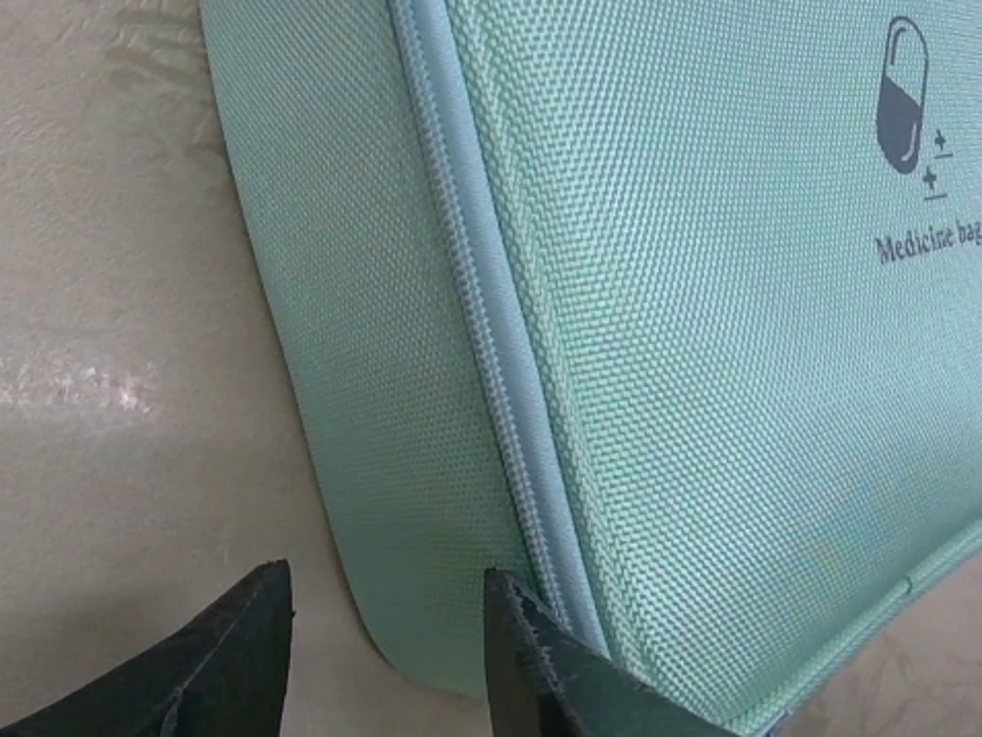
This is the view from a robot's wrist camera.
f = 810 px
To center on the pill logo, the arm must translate right.
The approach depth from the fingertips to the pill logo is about 114 mm.
